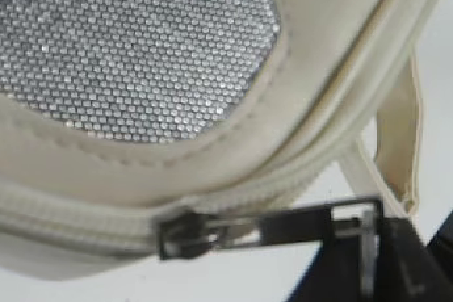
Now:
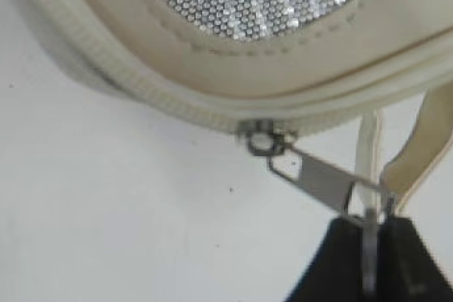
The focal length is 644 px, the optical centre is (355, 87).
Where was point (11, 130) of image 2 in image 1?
out of view
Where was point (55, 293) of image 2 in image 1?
out of view
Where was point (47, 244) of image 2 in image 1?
out of view
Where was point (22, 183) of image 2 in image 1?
out of view
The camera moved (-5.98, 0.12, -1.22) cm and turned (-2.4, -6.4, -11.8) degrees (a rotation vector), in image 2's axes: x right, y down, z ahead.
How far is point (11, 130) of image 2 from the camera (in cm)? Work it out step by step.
Match in image 1: out of view, so can't triangulate
Estimated depth ≈ 24.3 cm
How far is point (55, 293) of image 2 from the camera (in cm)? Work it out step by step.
Match in image 1: out of view, so can't triangulate
Estimated depth ≈ 24.4 cm
